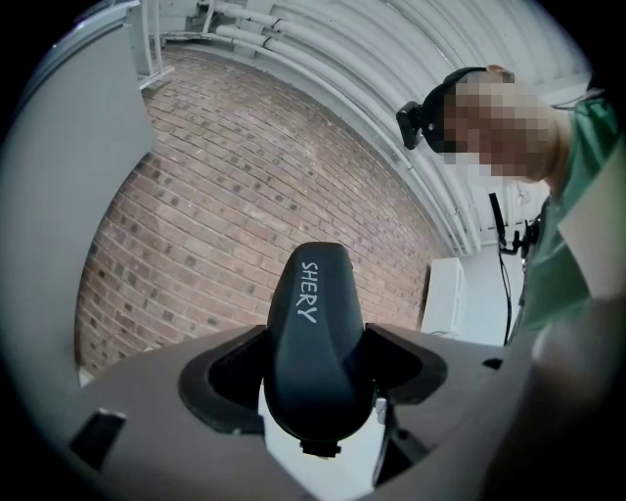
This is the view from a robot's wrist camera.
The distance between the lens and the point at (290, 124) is 738 mm.
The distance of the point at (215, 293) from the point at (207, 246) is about 186 mm.
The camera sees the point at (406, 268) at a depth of 1091 mm.
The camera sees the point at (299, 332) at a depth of 89 mm.
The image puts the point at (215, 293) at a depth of 498 mm.
